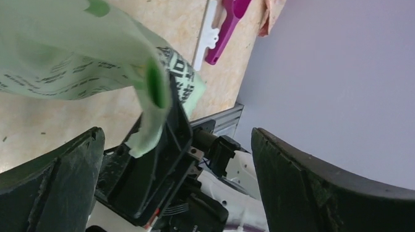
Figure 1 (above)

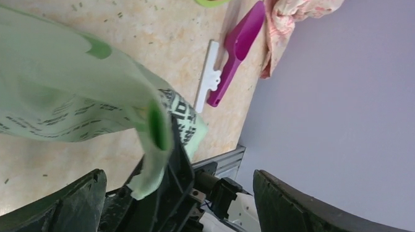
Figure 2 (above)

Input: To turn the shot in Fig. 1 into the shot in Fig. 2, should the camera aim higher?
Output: yes
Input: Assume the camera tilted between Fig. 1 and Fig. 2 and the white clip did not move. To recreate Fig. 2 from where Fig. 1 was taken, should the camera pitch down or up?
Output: up
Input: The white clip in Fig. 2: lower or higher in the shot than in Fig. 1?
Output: lower
